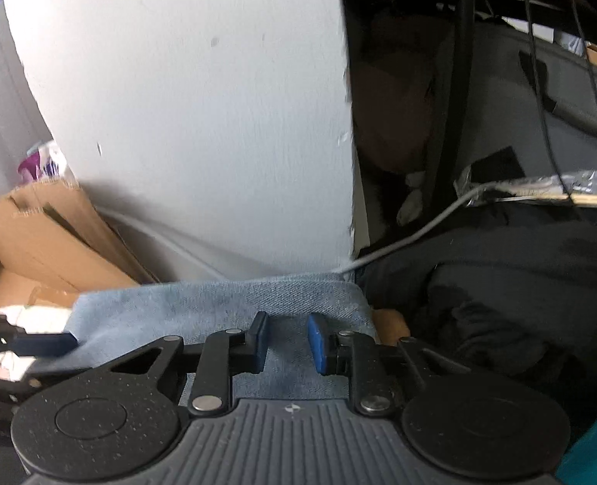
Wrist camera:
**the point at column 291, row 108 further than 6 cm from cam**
yes

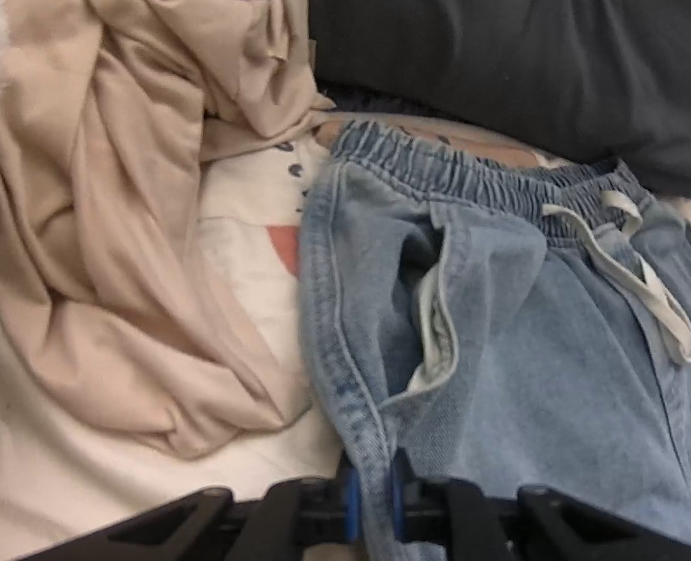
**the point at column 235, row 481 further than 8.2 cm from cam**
yes

